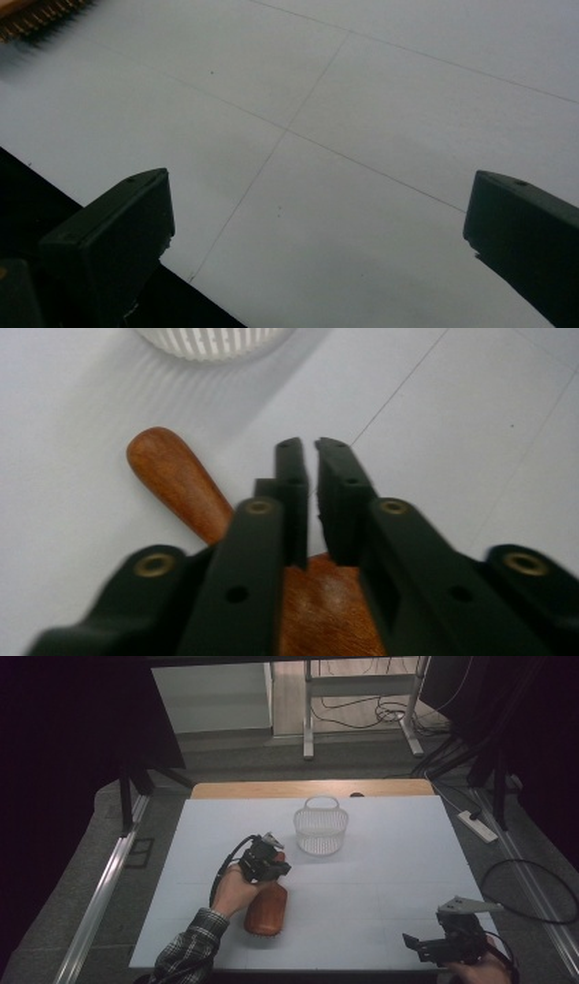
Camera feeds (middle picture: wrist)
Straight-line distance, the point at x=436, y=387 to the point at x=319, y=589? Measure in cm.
16.3 cm
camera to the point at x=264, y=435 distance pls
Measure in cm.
17.8 cm
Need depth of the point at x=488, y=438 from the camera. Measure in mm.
194 mm
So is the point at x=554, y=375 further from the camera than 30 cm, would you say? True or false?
false
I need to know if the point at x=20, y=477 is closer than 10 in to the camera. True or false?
true
